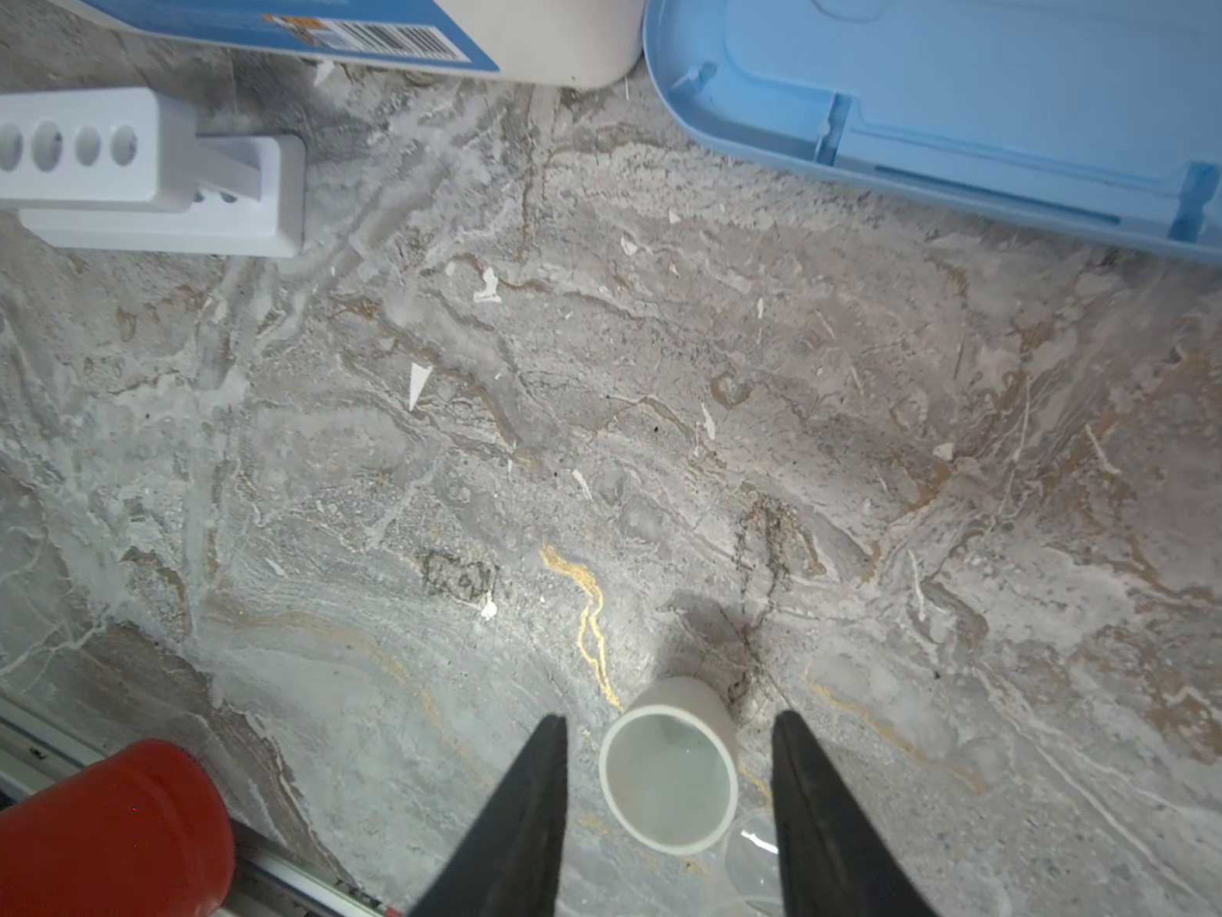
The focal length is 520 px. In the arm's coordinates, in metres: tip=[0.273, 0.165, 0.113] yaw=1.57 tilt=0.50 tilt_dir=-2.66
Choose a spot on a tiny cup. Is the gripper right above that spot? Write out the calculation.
Tiny cup: pixel (667, 775)
Spot straight below the gripper: (731, 582)
Gap right in the image ≈ -0.021 m
Gap up in the image ≈ -0.062 m
Image right, in the arm's axes = (cos(yaw), sin(yaw)) = (cos(1.57), sin(1.57)) = (0.001, 1.000)
Image up, in the arm's axes = (-sin(yaw), cos(yaw)) = (-1.000, 0.001)
Move = gap right × image right + gap up × image up = -0.021 × (0.001, 1.000) + (-0.062) × (-1.000, 0.001) = (0.062, -0.021) m
Target = tip + move = (0.273, 0.165) + (0.062, -0.021) = (0.335, 0.144) m
Distance to move = √(0.062² + (-0.021)²) = 0.065 m
Lined up (within 0.02 m)? 0.065 ≥ 0.02, so no
